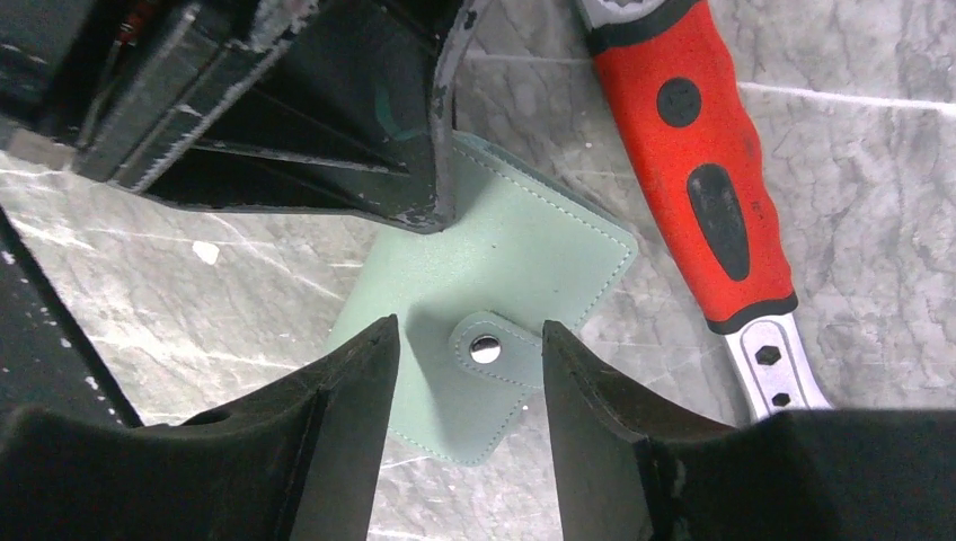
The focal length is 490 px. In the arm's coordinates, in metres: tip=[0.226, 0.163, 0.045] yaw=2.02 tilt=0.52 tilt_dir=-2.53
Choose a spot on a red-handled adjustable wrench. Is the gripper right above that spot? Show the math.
Red-handled adjustable wrench: pixel (655, 44)
Spot straight below the gripper: (469, 323)
Error right in the image ~ 0.052 m
Error up in the image ~ 0.081 m
Image right, in the arm's axes = (cos(yaw), sin(yaw)) = (cos(2.02), sin(2.02)) = (-0.434, 0.901)
Image up, in the arm's axes = (-sin(yaw), cos(yaw)) = (-0.901, -0.434)
Move = error right * image right + error up * image up = 0.052 * (-0.434, 0.901) + 0.081 * (-0.901, -0.434) = (-0.096, 0.012) m
New position = tip + move = (0.226, 0.163) + (-0.096, 0.012) = (0.130, 0.175) m
Length of the move = sqrt((-0.096)**2 + 0.012**2) = 0.097 m
Lined up (within 0.02 m)? 0.097 >= 0.02, so no
